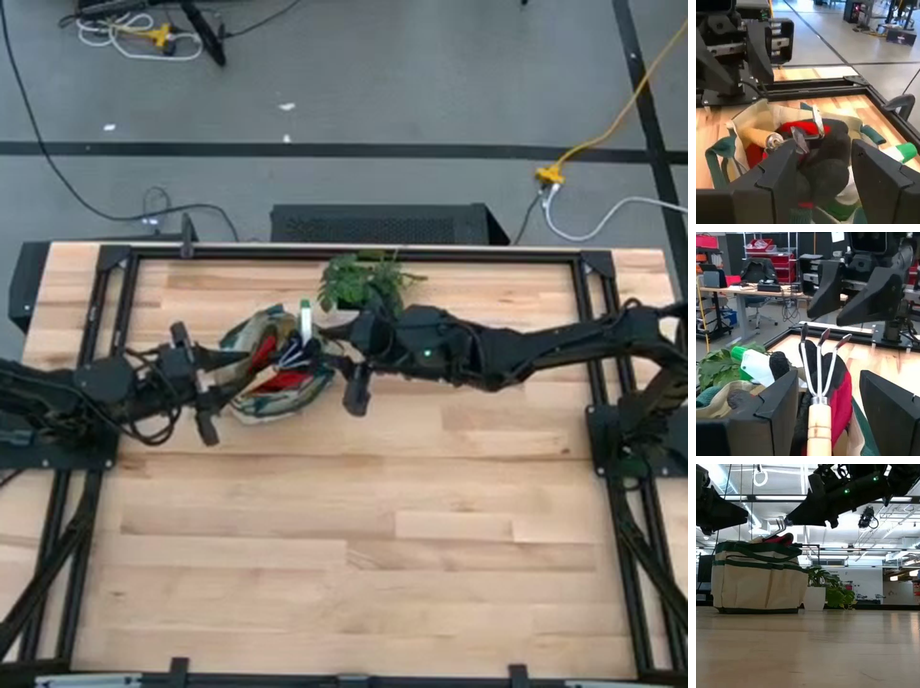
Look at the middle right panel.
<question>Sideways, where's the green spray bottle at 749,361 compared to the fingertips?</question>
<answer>Something like 7.7 cm to the left.</answer>
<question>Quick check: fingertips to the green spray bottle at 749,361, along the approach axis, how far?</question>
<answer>Roughly 10.1 cm.</answer>
